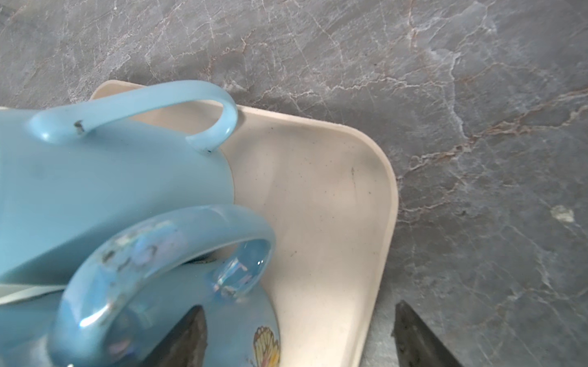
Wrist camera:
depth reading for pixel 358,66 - 15.0 centimetres
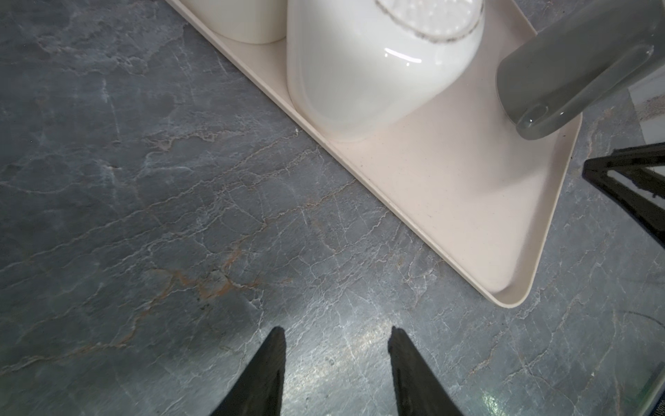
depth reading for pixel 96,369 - 10.9 centimetres
